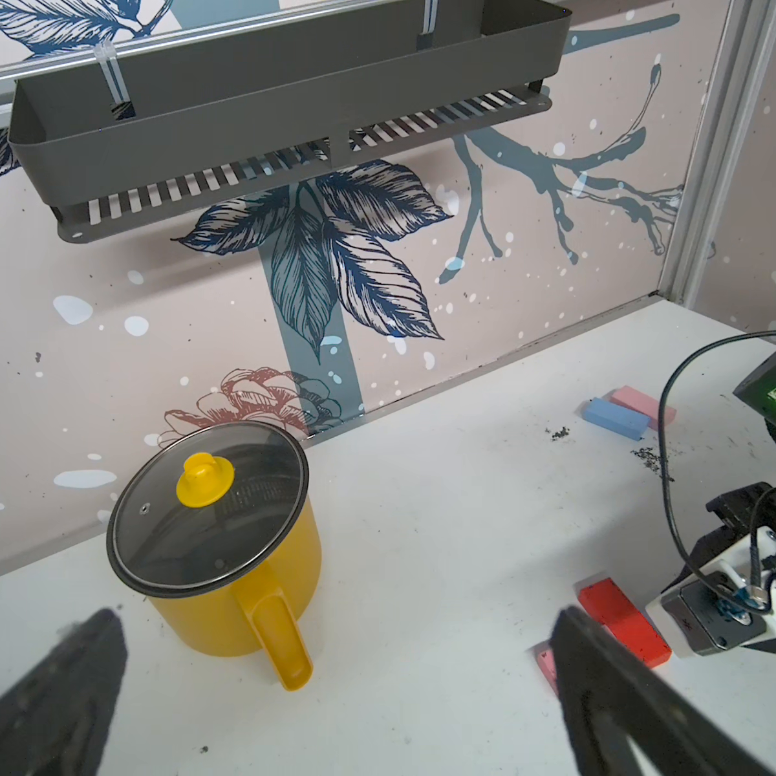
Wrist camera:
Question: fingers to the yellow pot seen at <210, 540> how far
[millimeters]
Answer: 263

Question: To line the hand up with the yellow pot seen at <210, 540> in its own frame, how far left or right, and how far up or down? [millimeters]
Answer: left by 94; down by 164

